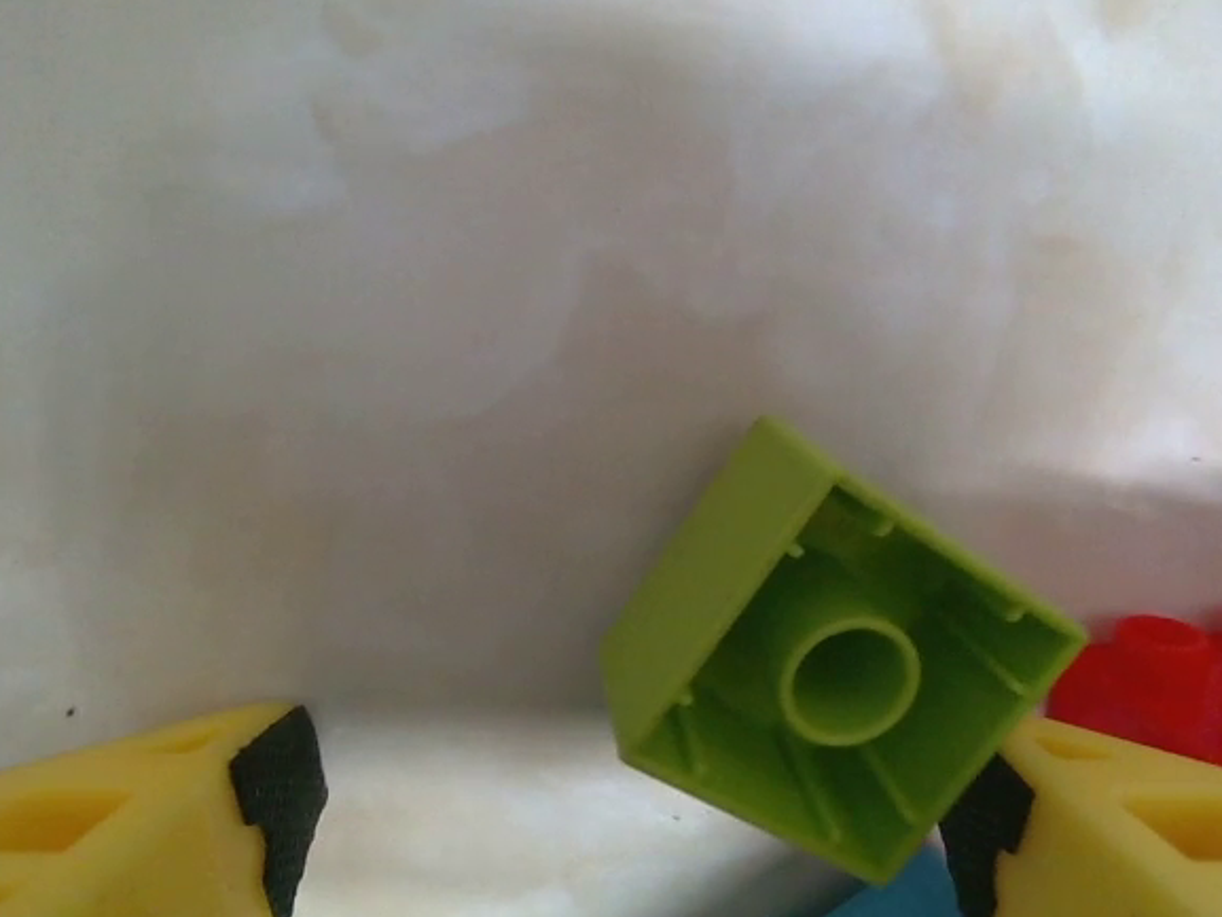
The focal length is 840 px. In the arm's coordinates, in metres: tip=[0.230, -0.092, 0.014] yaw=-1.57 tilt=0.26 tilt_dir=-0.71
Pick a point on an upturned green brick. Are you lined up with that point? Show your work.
Upturned green brick: pixel (835, 676)
Going straight down, the gripper lands at: (619, 719)
Error right in the image ≈ 0.018 m
Error up in the image ≈ 0.014 m
Image right, in the arm's axes = (cos(yaw), sin(yaw)) = (cos(-1.57), sin(-1.57)) = (0.001, -1.000)
Image up, in the arm's axes = (-sin(yaw), cos(yaw)) = (1.000, 0.001)
Move = error right × image right + error up × image up = 0.018 × (0.001, -1.000) + 0.014 × (1.000, 0.001) = (0.014, -0.018) m
Target = tip + move = (0.230, -0.092) + (0.014, -0.018) = (0.244, -0.110) m
Distance to move = √(0.014² + (-0.018)²) = 0.023 m
Lined up (within 0.02 m)? 0.023 ≥ 0.02, so no
